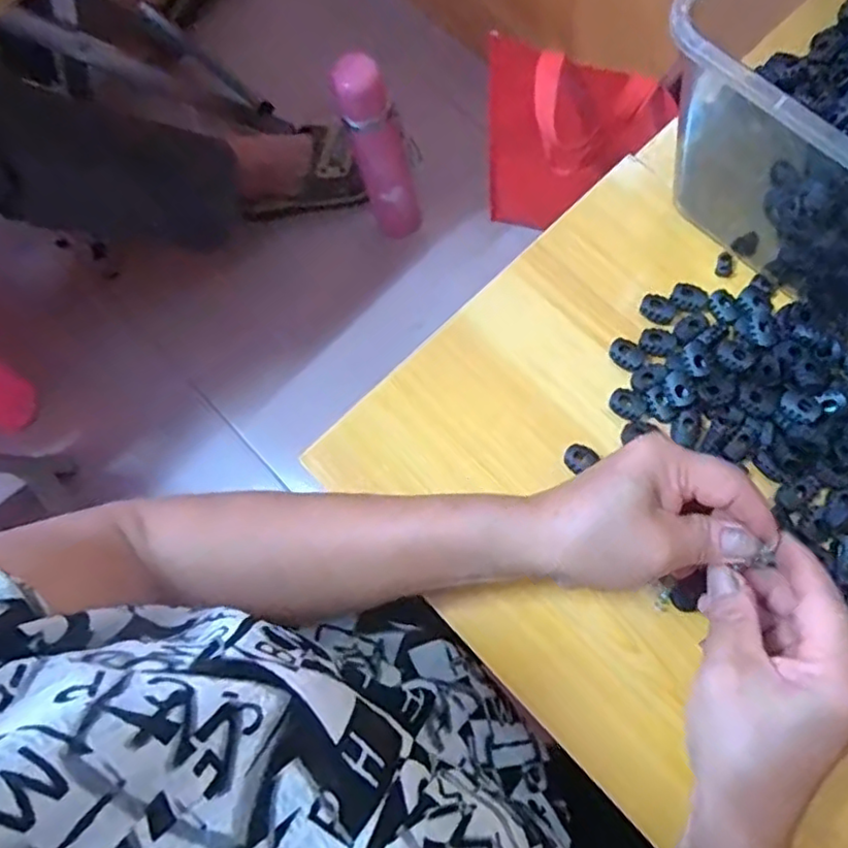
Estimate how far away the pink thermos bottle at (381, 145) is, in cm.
88.8
